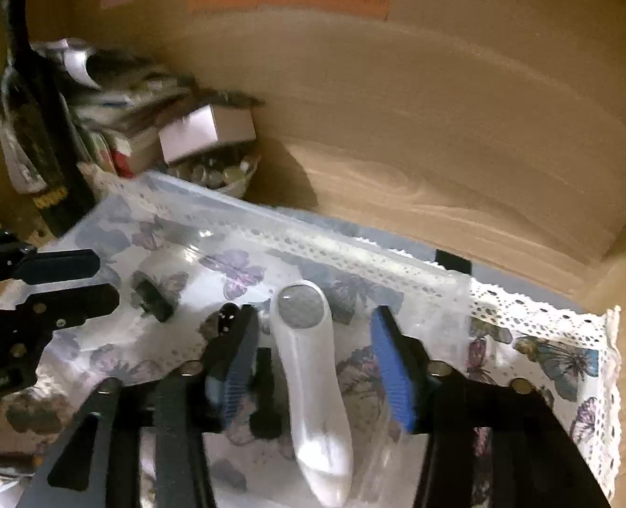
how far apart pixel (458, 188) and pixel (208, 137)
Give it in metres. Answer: approximately 0.236 metres
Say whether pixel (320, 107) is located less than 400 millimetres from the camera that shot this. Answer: yes
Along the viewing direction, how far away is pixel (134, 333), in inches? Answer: approximately 7.3 inches
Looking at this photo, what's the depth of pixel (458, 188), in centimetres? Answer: approximately 25.1 centimetres
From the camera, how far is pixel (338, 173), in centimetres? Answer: approximately 29.1 centimetres
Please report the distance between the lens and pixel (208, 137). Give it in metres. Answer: approximately 0.226 metres
